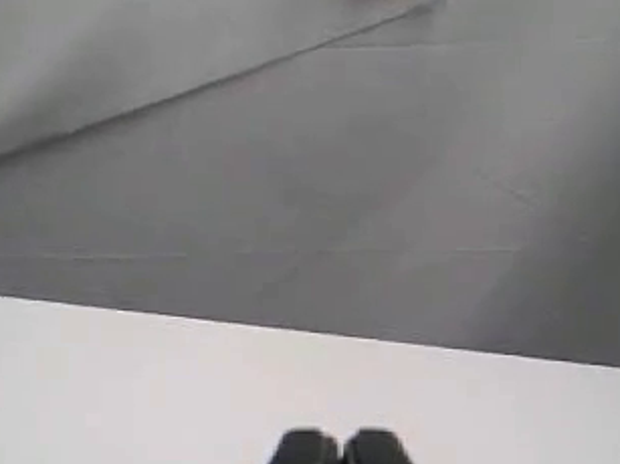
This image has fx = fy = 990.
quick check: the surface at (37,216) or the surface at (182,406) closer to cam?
the surface at (182,406)
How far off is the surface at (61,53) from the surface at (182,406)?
24.5 inches
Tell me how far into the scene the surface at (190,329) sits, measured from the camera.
28.3 inches
